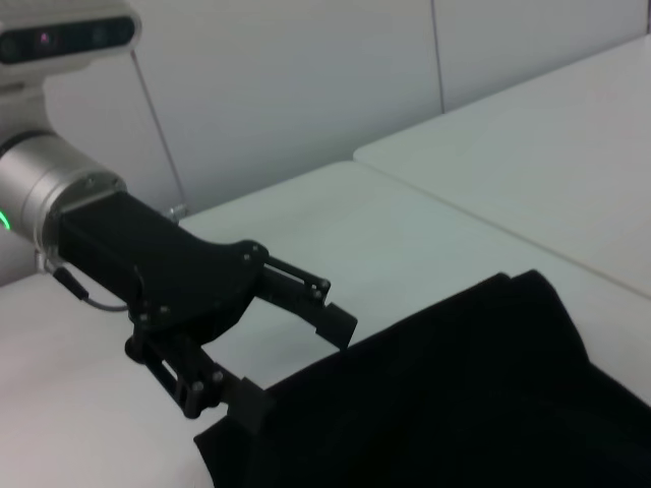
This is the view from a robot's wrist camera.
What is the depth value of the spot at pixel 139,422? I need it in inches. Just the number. 17.5
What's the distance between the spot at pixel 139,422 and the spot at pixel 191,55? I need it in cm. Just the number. 44.6
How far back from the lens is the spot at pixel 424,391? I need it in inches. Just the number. 15.7
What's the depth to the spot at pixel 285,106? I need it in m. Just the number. 0.801
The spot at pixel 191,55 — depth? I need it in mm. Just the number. 723
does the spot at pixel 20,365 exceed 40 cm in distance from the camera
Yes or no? yes
